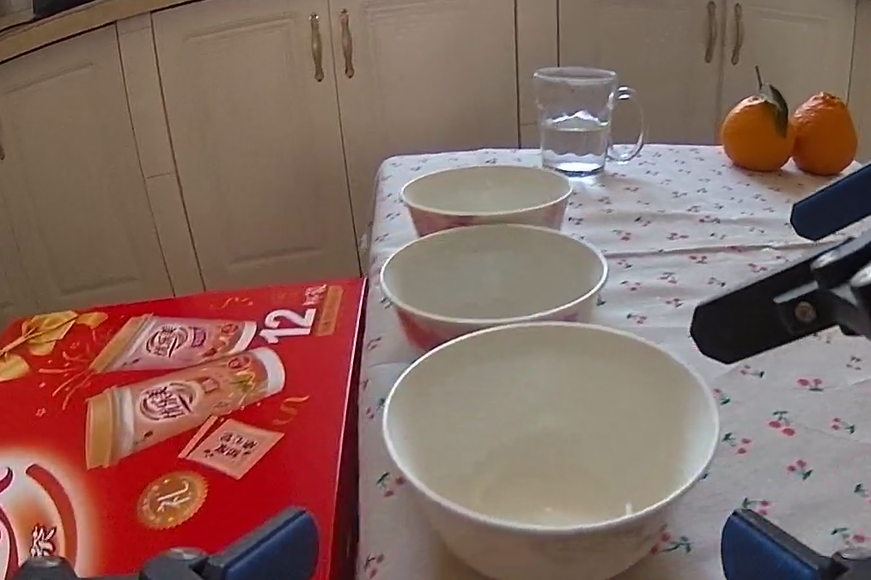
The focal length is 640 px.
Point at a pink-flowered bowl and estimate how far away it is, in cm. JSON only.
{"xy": [463, 196], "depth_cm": 43.5}
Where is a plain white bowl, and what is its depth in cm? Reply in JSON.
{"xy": [549, 447], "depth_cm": 25.4}
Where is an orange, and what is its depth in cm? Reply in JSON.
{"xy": [825, 133], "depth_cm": 59.8}
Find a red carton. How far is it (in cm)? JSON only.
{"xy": [105, 439], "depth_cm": 31.6}
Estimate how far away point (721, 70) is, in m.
1.286
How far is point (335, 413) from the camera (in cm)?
33.4
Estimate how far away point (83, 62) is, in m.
0.992
